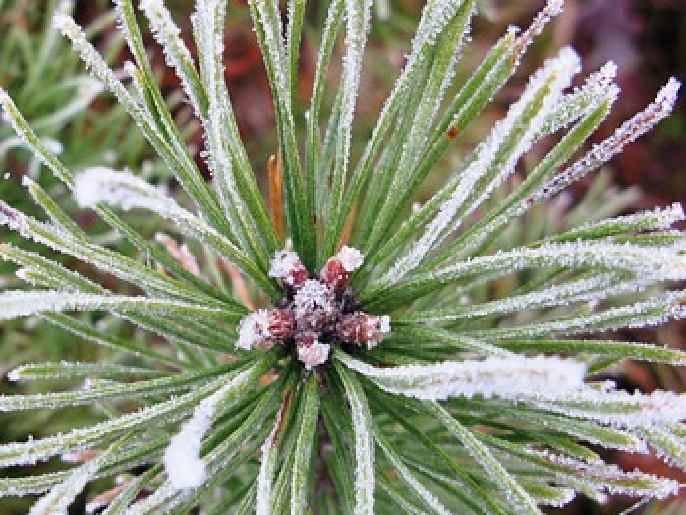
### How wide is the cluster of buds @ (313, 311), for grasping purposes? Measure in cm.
1.6

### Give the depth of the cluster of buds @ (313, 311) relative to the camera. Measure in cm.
15.2

